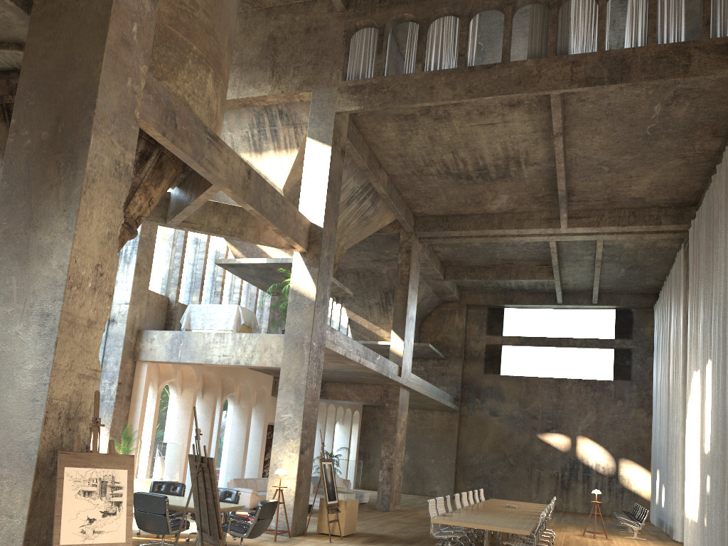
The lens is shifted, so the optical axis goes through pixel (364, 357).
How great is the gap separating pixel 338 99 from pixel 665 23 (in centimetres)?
642

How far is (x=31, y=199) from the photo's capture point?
20.2 feet

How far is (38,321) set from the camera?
231 inches

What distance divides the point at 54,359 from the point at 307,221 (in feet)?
25.5

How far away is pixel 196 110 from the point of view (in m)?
9.22

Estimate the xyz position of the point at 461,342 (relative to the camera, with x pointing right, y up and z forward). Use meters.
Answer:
(4.44, 0.69, 28.35)

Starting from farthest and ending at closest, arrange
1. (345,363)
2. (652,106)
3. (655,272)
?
(655,272) > (345,363) > (652,106)

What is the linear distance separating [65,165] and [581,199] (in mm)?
15016

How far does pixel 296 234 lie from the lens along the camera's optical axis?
12.3 meters

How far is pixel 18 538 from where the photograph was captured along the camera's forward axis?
217 inches

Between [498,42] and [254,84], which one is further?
[498,42]

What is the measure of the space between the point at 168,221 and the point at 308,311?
3164 millimetres

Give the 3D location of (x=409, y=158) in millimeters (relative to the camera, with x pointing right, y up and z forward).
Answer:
(1195, 5175, 16281)

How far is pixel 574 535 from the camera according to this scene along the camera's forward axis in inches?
671

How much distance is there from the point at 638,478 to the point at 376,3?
805 inches

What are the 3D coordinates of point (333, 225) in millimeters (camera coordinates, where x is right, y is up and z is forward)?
(-661, 2831, 13351)

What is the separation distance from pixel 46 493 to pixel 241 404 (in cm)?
1321

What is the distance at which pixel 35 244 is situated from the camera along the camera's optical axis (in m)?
6.05

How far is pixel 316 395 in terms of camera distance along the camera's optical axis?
42.2 ft

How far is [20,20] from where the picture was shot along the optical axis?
24.4 feet

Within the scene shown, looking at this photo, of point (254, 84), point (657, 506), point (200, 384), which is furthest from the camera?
point (657, 506)

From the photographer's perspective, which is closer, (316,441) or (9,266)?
(9,266)
